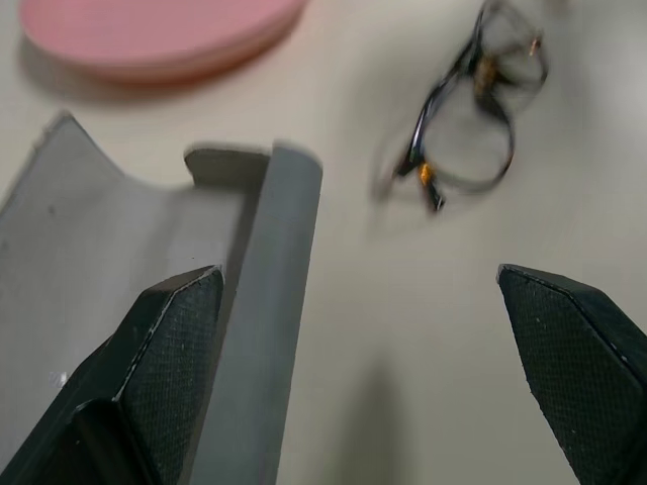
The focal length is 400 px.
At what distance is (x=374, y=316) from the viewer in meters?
0.146

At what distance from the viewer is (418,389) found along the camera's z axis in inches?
5.12

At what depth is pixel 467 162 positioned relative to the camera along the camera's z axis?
0.179 meters

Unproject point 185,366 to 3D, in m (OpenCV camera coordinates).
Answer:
(-0.026, 0.023, 0.075)

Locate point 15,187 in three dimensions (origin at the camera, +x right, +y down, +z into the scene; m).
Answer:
(-0.100, -0.019, 0.127)

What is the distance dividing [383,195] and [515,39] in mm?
130

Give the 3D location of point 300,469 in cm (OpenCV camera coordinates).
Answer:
(-0.7, 7.0, 12.1)

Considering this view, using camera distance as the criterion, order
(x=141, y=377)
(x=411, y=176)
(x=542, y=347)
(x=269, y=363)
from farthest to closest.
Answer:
1. (x=411, y=176)
2. (x=269, y=363)
3. (x=542, y=347)
4. (x=141, y=377)

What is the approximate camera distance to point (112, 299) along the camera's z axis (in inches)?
6.28

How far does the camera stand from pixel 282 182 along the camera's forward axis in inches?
5.81

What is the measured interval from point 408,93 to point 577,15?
0.115 metres

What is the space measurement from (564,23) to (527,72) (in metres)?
0.048

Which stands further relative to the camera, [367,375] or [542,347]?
[367,375]

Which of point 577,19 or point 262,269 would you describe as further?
point 577,19

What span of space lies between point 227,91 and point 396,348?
167 mm

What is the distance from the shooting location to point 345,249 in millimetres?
162

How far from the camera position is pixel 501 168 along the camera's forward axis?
0.575 feet

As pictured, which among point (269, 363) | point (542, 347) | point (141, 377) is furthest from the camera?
point (269, 363)

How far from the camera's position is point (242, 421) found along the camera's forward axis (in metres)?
0.106

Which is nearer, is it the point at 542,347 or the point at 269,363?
the point at 542,347

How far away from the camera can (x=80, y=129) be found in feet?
0.509

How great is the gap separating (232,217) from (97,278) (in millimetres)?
61

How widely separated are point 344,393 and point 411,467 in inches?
1.17
